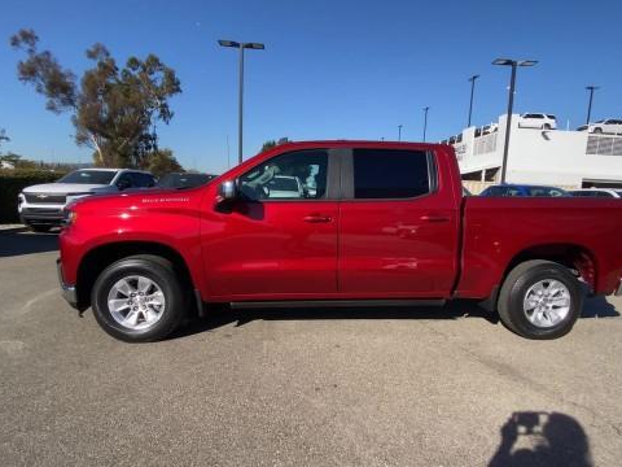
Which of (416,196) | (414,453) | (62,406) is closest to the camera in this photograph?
(414,453)

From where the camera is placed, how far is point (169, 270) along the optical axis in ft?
12.4

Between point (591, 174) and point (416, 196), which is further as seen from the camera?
point (591, 174)

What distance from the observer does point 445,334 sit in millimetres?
4077

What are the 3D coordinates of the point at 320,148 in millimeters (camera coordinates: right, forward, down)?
(99, 3860, -810)

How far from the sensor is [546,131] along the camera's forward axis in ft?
106

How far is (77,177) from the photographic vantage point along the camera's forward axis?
11129mm

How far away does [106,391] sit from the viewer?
3.02m

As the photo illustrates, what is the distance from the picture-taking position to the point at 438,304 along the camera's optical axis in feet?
13.0

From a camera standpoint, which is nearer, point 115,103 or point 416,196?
point 416,196

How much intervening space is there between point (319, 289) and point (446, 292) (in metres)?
1.24

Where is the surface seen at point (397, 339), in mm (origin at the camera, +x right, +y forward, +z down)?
(848, 3923, 1033)

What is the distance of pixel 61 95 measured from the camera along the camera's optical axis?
31.6 metres

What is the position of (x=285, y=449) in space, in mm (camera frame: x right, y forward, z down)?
(-145, 2380, 1267)

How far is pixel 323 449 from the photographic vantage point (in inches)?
93.8

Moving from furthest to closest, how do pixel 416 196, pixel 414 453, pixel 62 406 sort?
1. pixel 416 196
2. pixel 62 406
3. pixel 414 453

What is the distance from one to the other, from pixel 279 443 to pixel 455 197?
8.55 ft

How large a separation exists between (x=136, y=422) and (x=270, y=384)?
93 cm

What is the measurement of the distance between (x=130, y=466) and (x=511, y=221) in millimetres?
3569

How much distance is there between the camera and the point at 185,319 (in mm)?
4166

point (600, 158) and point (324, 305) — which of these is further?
point (600, 158)

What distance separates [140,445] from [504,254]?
3381 millimetres

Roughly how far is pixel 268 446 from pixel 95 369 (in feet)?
5.85
